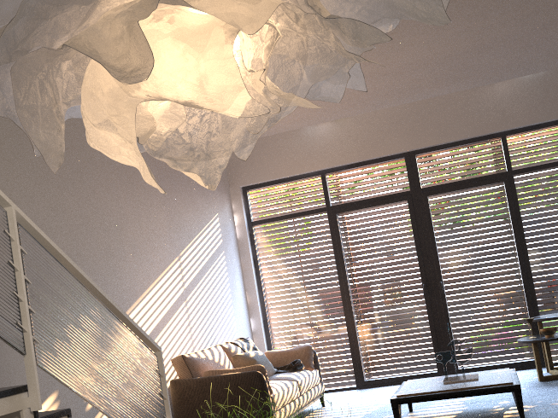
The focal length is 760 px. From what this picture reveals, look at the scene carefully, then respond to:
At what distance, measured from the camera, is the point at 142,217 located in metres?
7.37

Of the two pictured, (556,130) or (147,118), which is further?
(556,130)

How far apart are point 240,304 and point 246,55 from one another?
8.44m

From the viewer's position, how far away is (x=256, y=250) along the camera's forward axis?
1028 centimetres

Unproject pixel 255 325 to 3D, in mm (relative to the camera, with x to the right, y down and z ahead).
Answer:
(-310, 1565, 10069)

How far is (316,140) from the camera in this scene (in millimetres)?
10073

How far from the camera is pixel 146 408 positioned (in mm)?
4572

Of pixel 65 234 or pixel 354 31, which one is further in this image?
pixel 65 234

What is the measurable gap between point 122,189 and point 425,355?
4.68 meters

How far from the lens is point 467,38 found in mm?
7363

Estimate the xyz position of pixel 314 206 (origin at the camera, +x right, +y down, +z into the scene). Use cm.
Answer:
(46, -2, 1018)

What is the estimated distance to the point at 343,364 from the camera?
990 cm

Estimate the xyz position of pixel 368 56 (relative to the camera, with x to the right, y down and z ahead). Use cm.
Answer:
(85, -144, 736)

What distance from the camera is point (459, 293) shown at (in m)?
9.61

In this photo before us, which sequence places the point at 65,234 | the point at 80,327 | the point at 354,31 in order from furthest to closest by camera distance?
the point at 65,234 > the point at 80,327 > the point at 354,31

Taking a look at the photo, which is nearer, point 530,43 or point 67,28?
point 67,28

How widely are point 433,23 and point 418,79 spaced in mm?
7130

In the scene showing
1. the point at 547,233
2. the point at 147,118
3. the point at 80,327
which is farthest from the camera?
the point at 547,233

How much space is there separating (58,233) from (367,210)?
509 centimetres

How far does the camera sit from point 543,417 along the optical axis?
241 inches

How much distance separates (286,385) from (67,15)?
6271mm

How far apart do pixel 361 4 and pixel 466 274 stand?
331 inches

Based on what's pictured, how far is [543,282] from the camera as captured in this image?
30.7 ft
